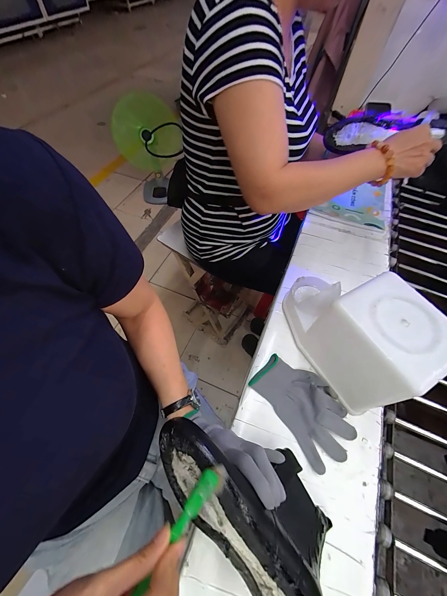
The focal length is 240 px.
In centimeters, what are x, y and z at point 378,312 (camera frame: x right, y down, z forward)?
(21.6, 2.0, 33.0)

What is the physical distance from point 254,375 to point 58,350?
331 millimetres

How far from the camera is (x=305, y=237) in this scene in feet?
2.090

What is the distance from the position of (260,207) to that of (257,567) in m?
0.454

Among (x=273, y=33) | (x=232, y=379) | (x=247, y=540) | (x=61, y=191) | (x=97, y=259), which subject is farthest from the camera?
(x=232, y=379)

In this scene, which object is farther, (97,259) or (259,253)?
(259,253)

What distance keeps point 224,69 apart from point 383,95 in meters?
1.031

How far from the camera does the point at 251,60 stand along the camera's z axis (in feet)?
1.081

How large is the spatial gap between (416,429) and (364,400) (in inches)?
6.73

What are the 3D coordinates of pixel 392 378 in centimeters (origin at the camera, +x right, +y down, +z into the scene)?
(21.5, 10.2, 30.1)

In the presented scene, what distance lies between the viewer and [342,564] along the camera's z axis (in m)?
0.312

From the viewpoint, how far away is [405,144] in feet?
1.307

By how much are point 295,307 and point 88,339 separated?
36.5 centimetres

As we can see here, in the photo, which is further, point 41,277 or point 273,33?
point 273,33

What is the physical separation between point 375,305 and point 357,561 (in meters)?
0.340

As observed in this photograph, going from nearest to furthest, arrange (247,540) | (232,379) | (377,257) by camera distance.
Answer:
(247,540) < (377,257) < (232,379)

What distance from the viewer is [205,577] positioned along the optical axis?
29.9 centimetres

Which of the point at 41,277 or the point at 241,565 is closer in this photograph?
the point at 41,277

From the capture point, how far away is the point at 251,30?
12.73 inches

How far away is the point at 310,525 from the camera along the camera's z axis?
0.293 metres

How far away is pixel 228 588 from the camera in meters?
0.295

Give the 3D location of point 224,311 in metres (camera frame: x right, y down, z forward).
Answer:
(0.003, 0.059, 1.028)

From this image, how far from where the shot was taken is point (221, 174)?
50.9 cm
